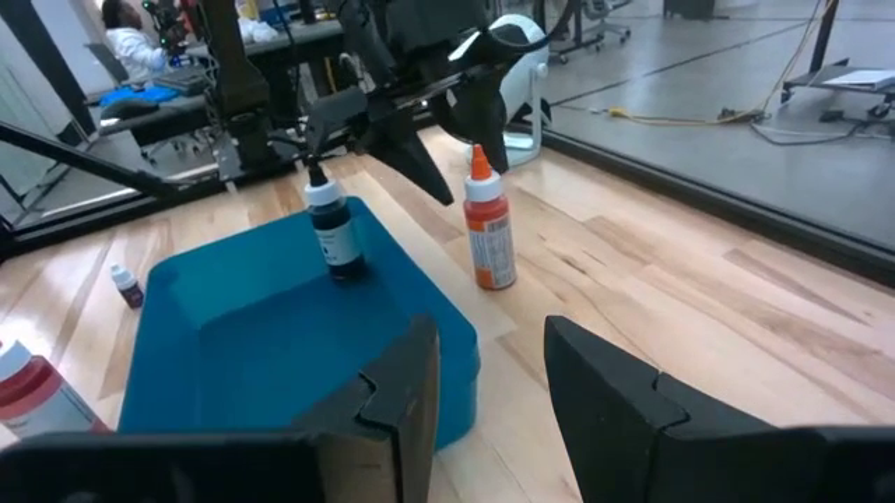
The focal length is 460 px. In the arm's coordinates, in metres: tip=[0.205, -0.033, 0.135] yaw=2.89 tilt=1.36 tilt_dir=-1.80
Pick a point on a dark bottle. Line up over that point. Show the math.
Dark bottle: at (333, 229)
Where the gripper would land: below the picture
Offset right in the picture ≈ -0.124 m
Offset up in the picture ≈ 0.263 m
Picture right, in the arm's axes = (cos(yaw), sin(yaw)) = (cos(2.89), sin(2.89)) = (-0.969, 0.249)
Picture up, in the arm's axes = (-sin(yaw), cos(yaw)) = (-0.249, -0.969)
Move = offset right × picture right + offset up × picture up = -0.124 × (-0.969, 0.249) + 0.263 × (-0.249, -0.969) = (0.055, -0.286) m
New position = tip + move = (0.205, -0.033) + (0.055, -0.286) = (0.260, -0.319) m
Distance to move = √(0.055² + (-0.286)²) = 0.291 m
Already lined up (within 0.02 m)? 0.291 ≥ 0.02, so no
